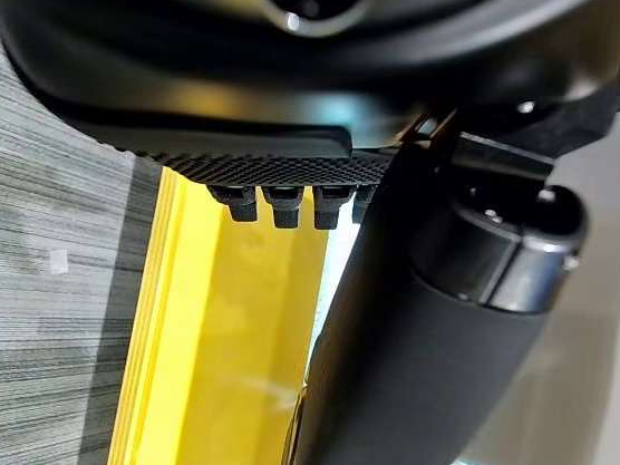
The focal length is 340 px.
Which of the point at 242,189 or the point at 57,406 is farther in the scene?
the point at 57,406

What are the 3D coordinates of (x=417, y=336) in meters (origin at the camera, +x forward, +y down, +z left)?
(0.071, 0.022, -0.023)

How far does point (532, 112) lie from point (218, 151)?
0.060 m

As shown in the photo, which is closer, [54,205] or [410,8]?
[410,8]

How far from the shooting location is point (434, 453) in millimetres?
83

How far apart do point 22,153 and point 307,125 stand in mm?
649

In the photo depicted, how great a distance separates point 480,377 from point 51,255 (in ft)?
2.248

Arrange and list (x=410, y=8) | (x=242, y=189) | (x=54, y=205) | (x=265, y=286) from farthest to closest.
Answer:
(x=265, y=286) → (x=54, y=205) → (x=242, y=189) → (x=410, y=8)

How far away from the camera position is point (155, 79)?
2.20 inches

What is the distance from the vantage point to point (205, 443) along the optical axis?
2.057 ft

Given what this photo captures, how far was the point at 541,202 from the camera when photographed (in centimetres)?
6.2

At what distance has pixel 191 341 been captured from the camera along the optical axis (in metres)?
0.585

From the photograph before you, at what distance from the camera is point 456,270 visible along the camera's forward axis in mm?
63

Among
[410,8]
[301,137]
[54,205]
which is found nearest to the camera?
[410,8]

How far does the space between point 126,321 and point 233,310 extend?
223 millimetres

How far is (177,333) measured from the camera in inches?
22.16

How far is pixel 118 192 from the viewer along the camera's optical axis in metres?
0.652

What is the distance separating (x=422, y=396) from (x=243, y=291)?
0.626m

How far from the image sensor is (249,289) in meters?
0.690

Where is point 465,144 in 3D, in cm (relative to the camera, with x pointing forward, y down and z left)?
(6.1, -1.5, -2.7)

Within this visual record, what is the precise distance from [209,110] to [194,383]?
0.639m

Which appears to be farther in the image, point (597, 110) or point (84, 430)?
point (84, 430)

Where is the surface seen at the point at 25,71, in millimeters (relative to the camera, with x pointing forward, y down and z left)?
(56, -26, 46)
